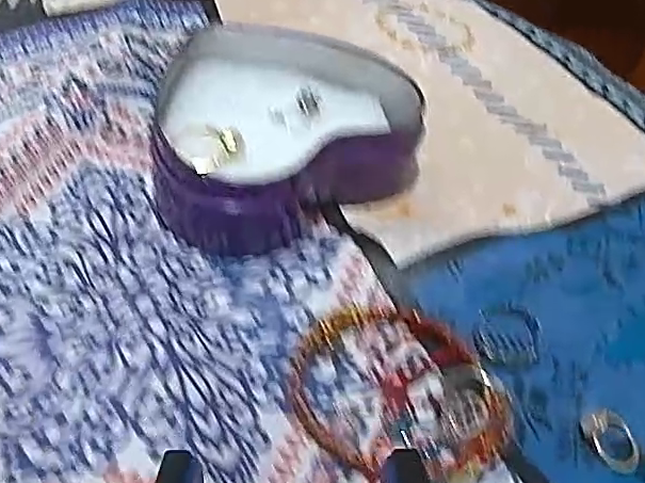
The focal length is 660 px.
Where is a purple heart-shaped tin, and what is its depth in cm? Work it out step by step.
Pixel: (272, 126)
Opposite edges: (151, 129), (415, 162)
Size in pixels = sqrt((415 - 151)^2 + (162 - 129)^2) = 266 px
Physical size: about 9.6 cm
Distance = focal length * physical size / size in pixels = 660 * 9.6 / 266 = 23.8 cm
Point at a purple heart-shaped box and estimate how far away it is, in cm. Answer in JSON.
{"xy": [219, 216], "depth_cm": 20.6}
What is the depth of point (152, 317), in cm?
19.6
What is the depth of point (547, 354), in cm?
19.8
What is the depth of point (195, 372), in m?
0.183
